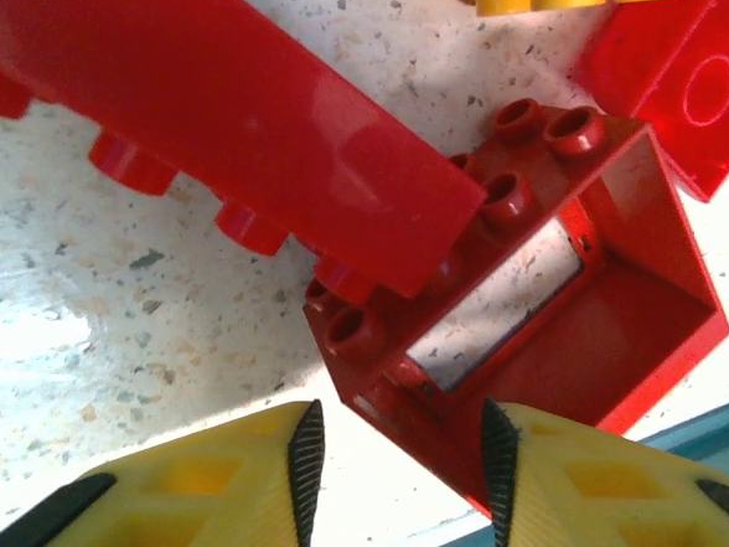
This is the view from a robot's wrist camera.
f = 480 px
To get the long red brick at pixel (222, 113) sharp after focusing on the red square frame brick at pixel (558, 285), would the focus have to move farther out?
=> No
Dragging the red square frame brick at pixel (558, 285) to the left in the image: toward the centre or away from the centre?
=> Toward the centre
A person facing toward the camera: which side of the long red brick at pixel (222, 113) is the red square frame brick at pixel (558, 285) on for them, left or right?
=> Left
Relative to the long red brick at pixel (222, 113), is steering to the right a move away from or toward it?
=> Away from
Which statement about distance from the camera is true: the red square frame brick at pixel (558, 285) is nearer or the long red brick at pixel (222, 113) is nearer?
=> The long red brick is nearer
